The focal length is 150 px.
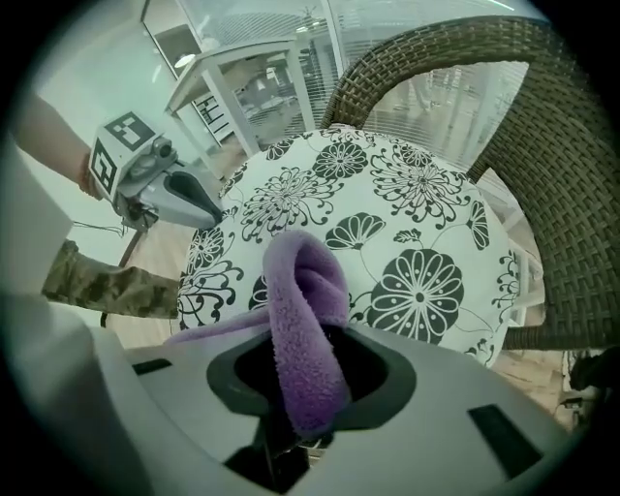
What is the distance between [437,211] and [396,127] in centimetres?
93.4

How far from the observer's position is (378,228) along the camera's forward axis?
0.477 ft

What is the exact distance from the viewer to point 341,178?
187mm

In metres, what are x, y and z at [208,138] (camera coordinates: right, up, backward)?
(-1.448, 1.556, -1.506)

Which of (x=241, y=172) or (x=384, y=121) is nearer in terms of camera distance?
(x=241, y=172)

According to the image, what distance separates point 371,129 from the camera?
0.749 m

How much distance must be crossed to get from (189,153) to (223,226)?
6.679ft

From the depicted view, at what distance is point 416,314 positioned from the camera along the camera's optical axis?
0.098 meters

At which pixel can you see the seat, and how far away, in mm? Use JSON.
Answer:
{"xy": [417, 212], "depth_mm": 147}

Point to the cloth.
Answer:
(305, 320)

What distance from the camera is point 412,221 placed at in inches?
5.62

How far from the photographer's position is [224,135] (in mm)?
1628

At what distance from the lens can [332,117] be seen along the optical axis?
0.712 feet

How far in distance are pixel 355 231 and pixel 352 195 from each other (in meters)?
0.054

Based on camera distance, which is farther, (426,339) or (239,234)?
(239,234)

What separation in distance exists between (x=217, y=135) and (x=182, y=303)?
8.320ft

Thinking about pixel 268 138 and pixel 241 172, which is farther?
pixel 268 138

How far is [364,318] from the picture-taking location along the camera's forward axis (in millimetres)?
106

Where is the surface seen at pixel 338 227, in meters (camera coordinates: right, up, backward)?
(0.028, 0.023, -0.153)
